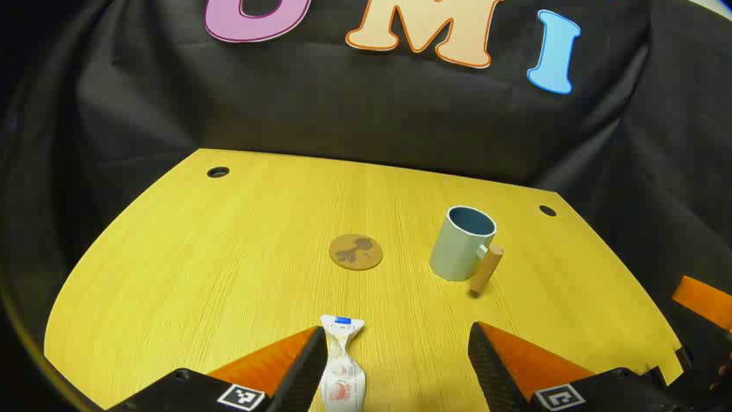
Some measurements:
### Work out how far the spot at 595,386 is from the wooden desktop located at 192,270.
422mm.

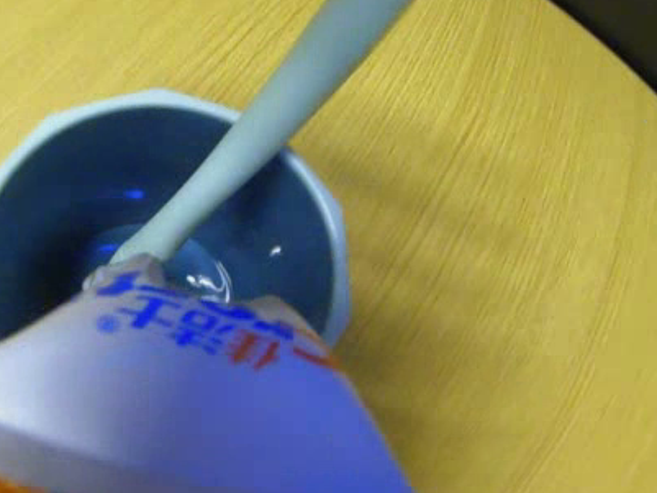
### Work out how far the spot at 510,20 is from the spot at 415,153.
163mm.

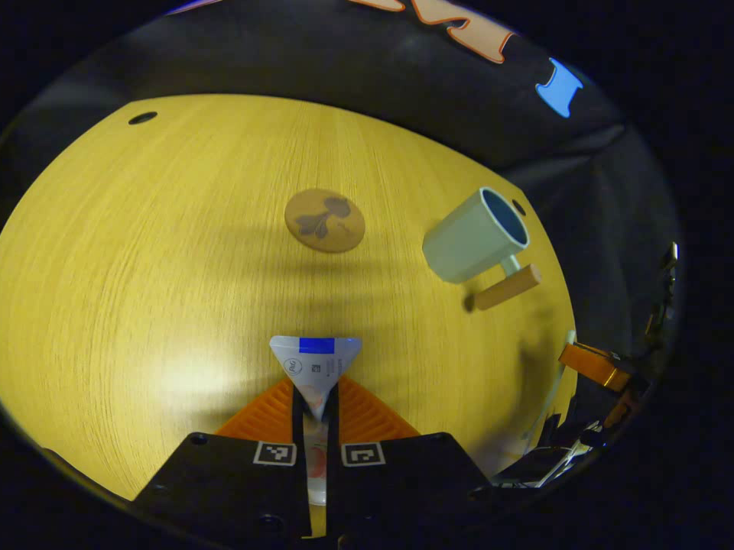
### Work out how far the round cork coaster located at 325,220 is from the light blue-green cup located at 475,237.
143mm.

